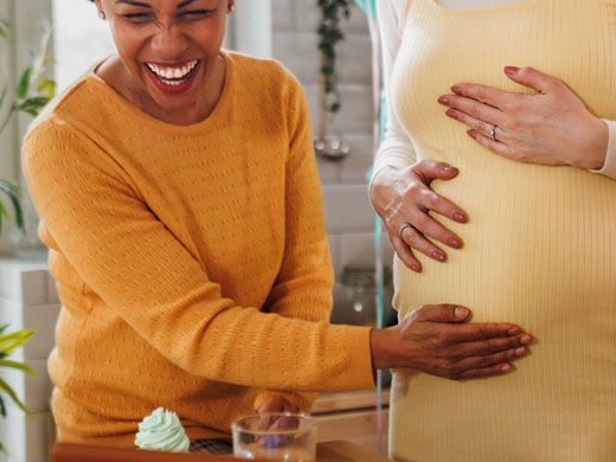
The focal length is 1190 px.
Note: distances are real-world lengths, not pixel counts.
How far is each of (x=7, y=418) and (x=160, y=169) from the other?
67.4 inches

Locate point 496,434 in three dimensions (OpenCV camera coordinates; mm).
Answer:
(238, 255, 1494)

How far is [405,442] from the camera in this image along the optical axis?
158 centimetres

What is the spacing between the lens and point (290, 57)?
337cm

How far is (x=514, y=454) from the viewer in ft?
4.87

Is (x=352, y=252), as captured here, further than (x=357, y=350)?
Yes

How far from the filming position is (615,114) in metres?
1.44

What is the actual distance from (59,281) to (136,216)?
17cm

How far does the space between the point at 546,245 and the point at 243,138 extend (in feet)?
1.53

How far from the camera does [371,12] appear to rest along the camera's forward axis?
267 cm

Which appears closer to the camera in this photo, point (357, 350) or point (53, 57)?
point (357, 350)

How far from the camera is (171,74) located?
157 centimetres

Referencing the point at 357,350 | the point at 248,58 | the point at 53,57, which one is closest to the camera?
the point at 357,350

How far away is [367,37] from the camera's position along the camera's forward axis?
3.49 metres

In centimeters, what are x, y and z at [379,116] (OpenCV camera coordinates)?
(18, -28, 295)

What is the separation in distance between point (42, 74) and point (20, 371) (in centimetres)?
80

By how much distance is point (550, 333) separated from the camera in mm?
1447

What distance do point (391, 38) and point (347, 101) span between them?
1.76m

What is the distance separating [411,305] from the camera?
62.2 inches

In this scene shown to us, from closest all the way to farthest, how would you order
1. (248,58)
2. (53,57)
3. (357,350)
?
(357,350) → (248,58) → (53,57)

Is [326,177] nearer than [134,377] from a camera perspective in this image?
No

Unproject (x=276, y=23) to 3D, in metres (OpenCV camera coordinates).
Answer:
(-0.09, -0.58, 3.33)

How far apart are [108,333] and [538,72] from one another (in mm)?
646
